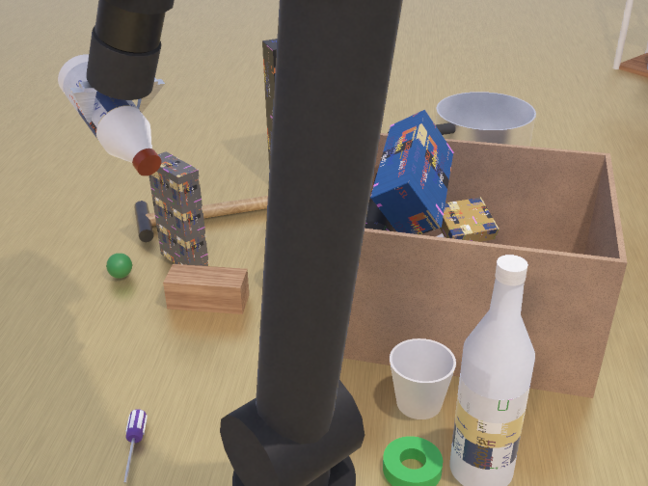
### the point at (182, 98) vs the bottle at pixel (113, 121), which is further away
The point at (182, 98)

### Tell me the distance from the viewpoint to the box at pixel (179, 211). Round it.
121 cm

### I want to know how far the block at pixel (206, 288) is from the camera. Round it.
116 cm

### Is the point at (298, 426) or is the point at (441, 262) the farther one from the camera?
The point at (441, 262)

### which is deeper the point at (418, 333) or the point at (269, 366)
The point at (418, 333)

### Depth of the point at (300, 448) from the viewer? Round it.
78 cm

